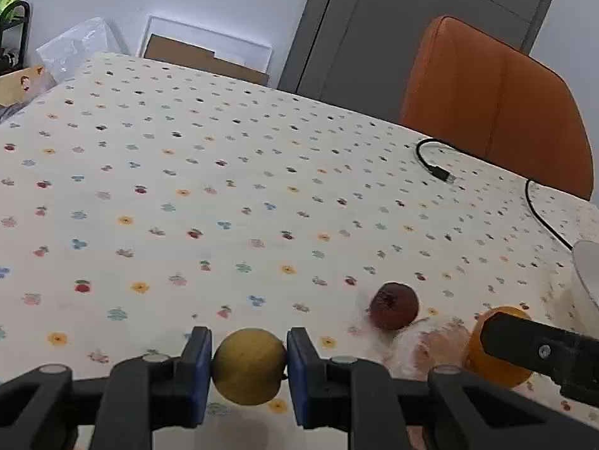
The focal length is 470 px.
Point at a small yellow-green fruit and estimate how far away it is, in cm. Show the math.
Position in the image: (248, 368)
Endpoints: (241, 404), (254, 328)
Size in pixels = sqrt((254 - 241)^2 + (404 - 328)^2) = 77 px
Real size: about 2.3 cm
Distance = focal length * real size / size in pixels = 470 * 2.3 / 77 = 14.0 cm
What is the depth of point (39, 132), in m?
0.29
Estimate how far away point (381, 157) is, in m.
0.44
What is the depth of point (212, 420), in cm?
16.3
